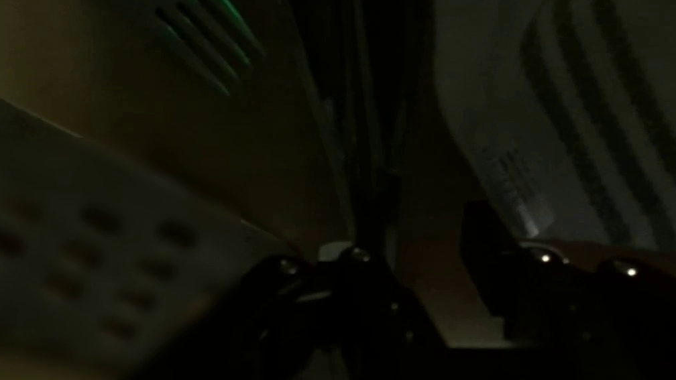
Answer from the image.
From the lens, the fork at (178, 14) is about 0.158 m away.
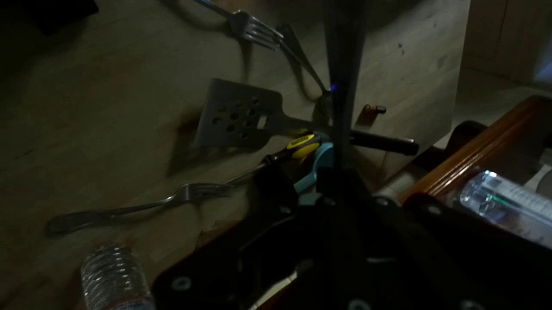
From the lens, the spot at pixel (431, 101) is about 0.670 m away.
